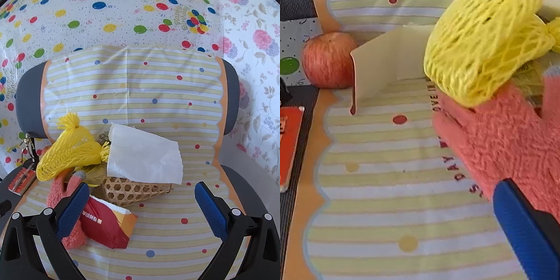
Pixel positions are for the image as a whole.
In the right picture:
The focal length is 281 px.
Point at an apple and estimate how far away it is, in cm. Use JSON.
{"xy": [329, 59], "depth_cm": 31.5}
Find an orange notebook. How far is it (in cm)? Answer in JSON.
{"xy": [283, 153], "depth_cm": 25.6}
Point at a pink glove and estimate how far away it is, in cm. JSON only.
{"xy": [513, 148], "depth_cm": 19.0}
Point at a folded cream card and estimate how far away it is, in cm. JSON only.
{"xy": [381, 66], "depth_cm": 32.0}
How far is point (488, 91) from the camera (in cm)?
19.1
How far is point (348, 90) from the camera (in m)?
0.348
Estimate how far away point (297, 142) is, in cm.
27.4
